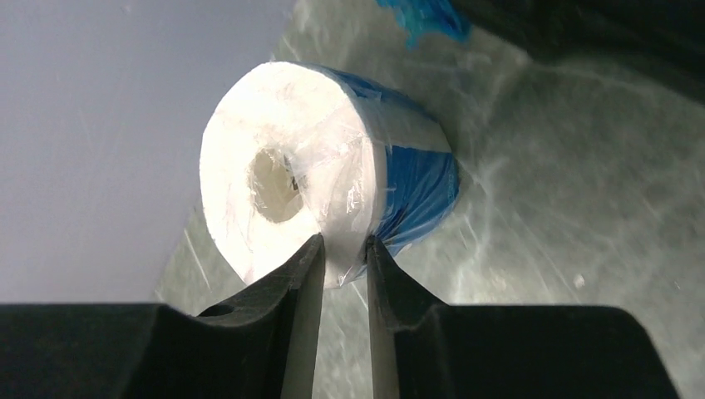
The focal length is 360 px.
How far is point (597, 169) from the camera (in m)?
0.19
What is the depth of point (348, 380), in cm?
27.6
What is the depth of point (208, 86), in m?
0.28
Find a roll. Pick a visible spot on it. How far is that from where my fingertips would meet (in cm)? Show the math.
Where the fingertips would meet: at (345, 243), depth ≈ 14.9 cm
Roll: at (327, 158), depth ≈ 14.1 cm
Forward = object depth - fingertip depth = 14.1 - 14.9 = -0.8 cm
Right of the fingertips ≈ -0.7 cm
Down from the fingertips ≈ -3.4 cm
Straight-line distance = sqrt(forward^2 + right^2 + down^2) = sqrt((-0.8)^2 + (-0.7)^2 + (-3.4)^2) = 3.6 cm
